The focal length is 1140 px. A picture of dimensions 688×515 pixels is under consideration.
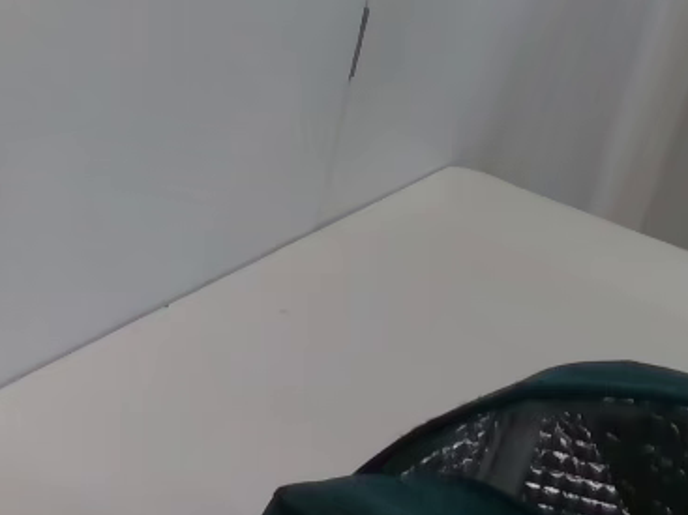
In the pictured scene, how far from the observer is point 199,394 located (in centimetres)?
55.1

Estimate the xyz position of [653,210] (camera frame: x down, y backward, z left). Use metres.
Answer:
(-0.065, -1.567, -0.423)

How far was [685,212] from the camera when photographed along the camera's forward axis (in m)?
1.55

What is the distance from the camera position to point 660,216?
1.56m

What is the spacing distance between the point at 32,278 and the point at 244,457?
122mm

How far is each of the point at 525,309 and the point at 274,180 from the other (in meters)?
0.19

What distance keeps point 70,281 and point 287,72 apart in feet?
0.53

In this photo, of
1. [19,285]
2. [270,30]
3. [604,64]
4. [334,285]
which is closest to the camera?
[19,285]

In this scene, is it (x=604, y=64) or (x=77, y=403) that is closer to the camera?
(x=77, y=403)

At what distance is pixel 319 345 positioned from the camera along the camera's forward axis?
0.62m

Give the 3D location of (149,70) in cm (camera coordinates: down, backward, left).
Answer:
(-8.1, -48.8, 8.4)

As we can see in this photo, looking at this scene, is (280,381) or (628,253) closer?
(280,381)

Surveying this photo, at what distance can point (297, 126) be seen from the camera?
62.6 cm

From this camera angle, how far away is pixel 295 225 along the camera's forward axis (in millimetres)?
688

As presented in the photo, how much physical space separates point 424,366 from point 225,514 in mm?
182

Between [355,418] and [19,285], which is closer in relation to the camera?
[19,285]

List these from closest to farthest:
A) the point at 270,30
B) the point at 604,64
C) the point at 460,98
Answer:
the point at 270,30, the point at 460,98, the point at 604,64

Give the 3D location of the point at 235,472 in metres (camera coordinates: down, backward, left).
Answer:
(0.094, -0.502, 0.047)

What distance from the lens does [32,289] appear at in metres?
0.49

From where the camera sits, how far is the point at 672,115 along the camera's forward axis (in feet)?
4.78

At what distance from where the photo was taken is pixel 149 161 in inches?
20.50

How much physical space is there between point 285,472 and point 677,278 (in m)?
0.42

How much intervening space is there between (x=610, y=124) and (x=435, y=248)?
0.50 m
